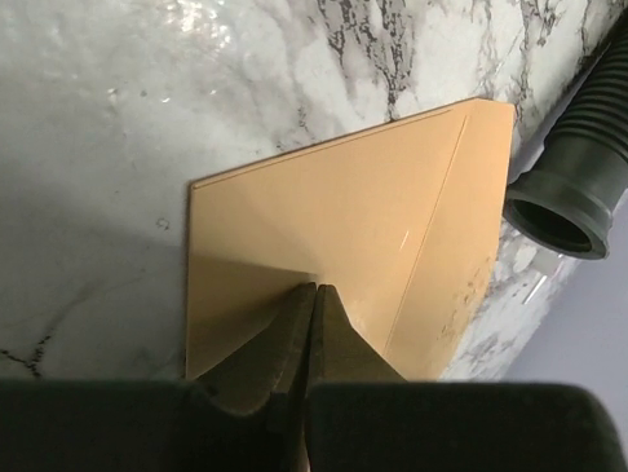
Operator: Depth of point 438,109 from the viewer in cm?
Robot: 15.2 cm
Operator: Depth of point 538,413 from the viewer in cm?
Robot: 3.3 cm
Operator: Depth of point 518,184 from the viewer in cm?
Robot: 22.5 cm
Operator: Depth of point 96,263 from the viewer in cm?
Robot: 9.1 cm
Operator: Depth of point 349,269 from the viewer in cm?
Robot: 16.2 cm
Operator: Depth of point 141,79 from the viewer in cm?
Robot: 7.9 cm
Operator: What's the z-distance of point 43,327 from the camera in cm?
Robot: 9.1 cm
